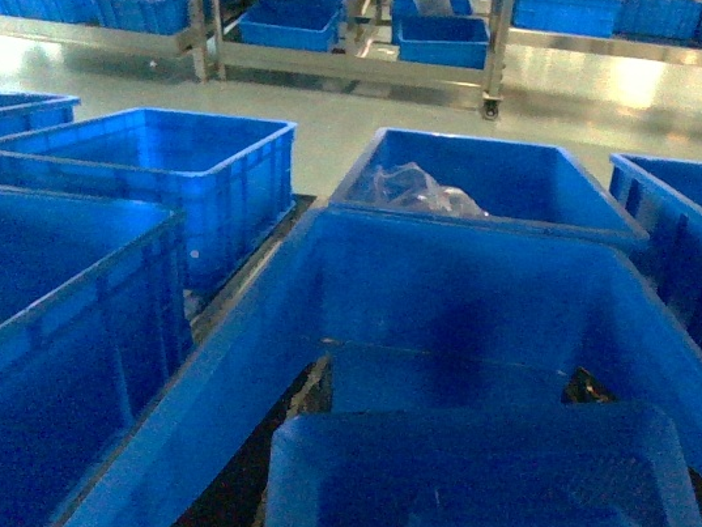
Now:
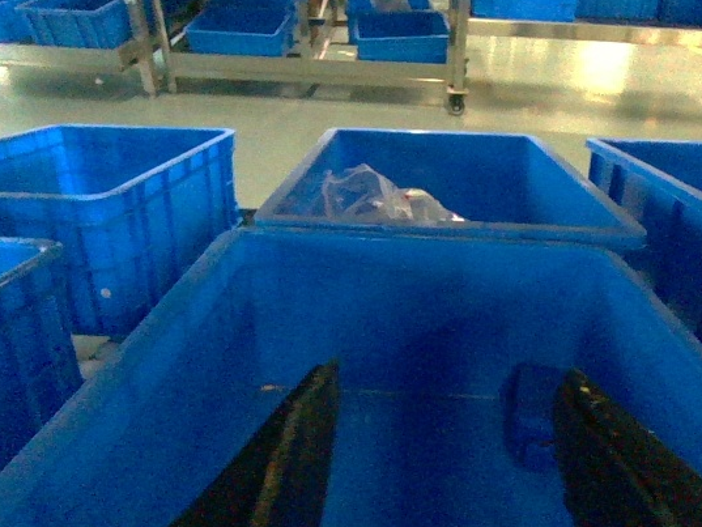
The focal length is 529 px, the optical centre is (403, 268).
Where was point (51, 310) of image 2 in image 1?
[173, 261]
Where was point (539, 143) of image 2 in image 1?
[567, 155]
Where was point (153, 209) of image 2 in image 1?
[234, 188]
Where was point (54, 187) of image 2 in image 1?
[135, 163]
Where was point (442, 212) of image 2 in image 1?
[476, 209]
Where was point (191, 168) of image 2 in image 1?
[262, 154]
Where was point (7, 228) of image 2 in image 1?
[123, 194]
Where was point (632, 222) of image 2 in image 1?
[638, 228]
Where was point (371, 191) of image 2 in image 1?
[416, 186]
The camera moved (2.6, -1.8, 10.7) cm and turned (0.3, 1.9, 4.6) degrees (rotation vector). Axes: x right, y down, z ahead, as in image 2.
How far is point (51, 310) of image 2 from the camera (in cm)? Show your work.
Match in image 1: (173, 261)
Lens distortion: small
Corrected for the turn = (173, 261) rotated by (-0.3, -1.9, -4.6) degrees = (152, 283)
Disparity in x = 152 − 51 = 101 px
Pixels from centre = 152 − 403 = -251 px
Depth = (focal length × move right − pixels from centre × move ahead) / disparity = (529 × 2.6 − (-251) × 10.7) / 101 = (1375.4 − (-2685.7)) / 101 = 4061.1 / 101 = 40.2 cm
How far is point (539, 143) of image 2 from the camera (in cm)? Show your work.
Match in image 1: (567, 155)
Lens distortion: small
Corrected for the turn = (567, 155) rotated by (-0.3, -1.9, -4.6) degrees = (538, 147)
Disparity in y = 147 − 143 = 4 px, too small to triangulate
Depth by eye ≈ 82.6 cm
